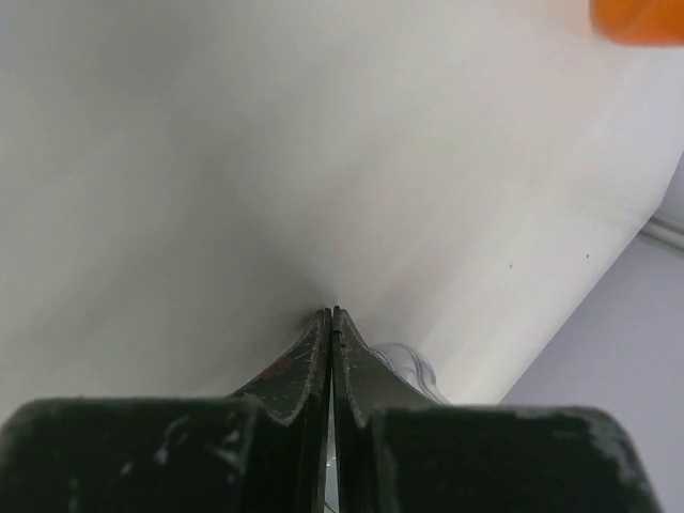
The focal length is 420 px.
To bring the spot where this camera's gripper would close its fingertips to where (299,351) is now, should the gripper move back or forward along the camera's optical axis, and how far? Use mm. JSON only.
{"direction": "back", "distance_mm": 49}

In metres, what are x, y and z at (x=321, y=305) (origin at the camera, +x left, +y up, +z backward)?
(0.007, -0.015, -0.144)

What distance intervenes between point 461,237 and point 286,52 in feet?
0.409

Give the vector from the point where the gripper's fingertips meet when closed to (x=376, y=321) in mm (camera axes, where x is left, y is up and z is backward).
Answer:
(-18, -6, -27)

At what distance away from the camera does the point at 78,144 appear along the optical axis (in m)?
0.071

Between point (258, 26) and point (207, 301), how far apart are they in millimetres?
66

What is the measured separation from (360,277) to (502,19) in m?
0.095

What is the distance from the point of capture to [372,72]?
0.106 m

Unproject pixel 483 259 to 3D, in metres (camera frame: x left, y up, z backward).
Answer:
(-0.074, 0.000, -0.220)

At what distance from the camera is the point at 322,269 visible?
0.439ft

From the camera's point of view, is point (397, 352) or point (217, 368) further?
point (397, 352)

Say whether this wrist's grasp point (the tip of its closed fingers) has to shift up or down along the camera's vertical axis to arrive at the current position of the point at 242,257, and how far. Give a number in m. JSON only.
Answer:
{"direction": "up", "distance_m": 0.021}

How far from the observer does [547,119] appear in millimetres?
187

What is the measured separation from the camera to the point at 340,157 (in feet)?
0.374

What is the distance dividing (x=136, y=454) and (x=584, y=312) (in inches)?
24.02

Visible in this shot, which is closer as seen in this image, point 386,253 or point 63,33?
point 63,33

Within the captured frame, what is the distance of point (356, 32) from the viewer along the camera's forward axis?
0.097 metres

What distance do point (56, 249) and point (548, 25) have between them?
168 mm

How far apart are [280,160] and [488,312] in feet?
0.700

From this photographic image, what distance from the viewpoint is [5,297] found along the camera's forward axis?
0.076m

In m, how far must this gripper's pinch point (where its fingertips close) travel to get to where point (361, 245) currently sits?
0.028

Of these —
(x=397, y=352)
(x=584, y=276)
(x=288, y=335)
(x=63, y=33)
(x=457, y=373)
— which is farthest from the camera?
(x=584, y=276)

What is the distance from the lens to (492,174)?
0.178 metres

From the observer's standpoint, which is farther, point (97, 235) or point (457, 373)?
point (457, 373)

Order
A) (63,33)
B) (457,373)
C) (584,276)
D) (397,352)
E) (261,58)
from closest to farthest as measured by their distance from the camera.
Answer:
(63,33), (261,58), (397,352), (457,373), (584,276)

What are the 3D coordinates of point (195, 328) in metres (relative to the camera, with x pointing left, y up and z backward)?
(0.039, -0.018, -0.111)

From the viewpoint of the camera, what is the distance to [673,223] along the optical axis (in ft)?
1.742
